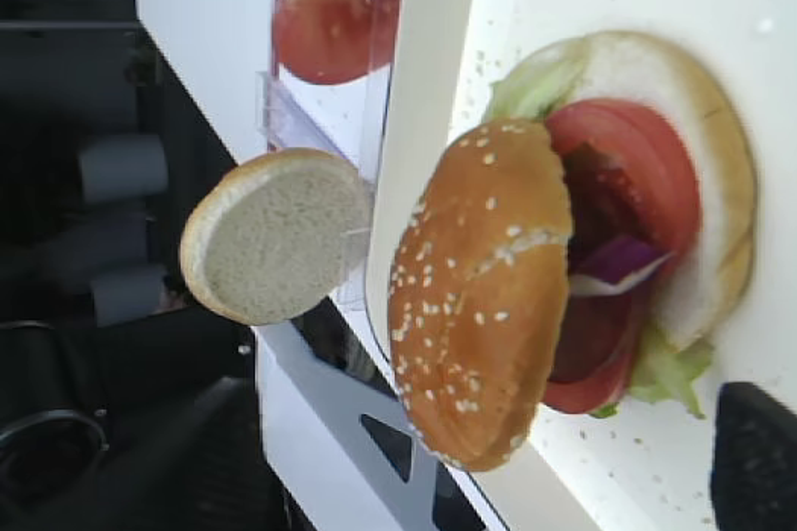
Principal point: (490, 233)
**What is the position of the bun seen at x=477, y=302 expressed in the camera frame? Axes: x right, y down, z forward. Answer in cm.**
(-0.3, 1.4, 15.5)

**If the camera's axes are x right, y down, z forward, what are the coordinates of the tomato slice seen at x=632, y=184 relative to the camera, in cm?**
(3.5, -1.2, 18.0)

